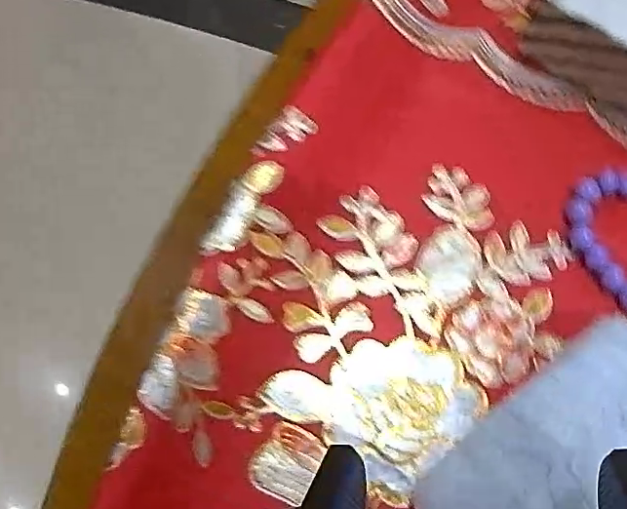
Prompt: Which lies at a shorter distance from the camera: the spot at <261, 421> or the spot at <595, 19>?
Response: spot at <261, 421>

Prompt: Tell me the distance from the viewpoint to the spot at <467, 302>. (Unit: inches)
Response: 7.7

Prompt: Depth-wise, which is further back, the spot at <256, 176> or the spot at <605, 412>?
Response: spot at <256, 176>

